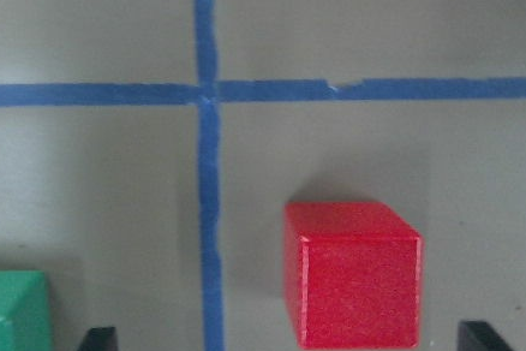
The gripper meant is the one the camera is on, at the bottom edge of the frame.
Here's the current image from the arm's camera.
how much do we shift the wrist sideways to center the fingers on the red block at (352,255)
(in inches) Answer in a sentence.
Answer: With respect to the gripper tips, the lateral displacement of the red block at (352,255) is 1.2 inches right.
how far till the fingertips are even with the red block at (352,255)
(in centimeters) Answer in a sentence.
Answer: For the fingertips to be even with the red block at (352,255), the arm must advance 5.9 centimeters.
